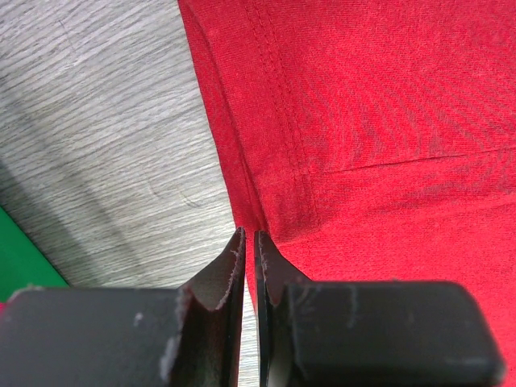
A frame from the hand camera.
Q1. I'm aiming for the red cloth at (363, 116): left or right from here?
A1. right

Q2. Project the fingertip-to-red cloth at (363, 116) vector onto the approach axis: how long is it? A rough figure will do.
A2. 25 mm

